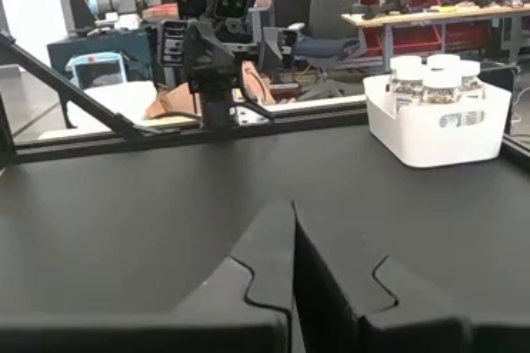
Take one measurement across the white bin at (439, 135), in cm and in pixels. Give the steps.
Actual size ~ 18.5 cm
Edges: (368, 118), (504, 130)
Size in pixels = sqrt((504 - 368)**2 + (130 - 118)**2) = 137 px
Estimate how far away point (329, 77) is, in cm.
468.0
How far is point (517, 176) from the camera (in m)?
0.536
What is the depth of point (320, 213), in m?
0.501
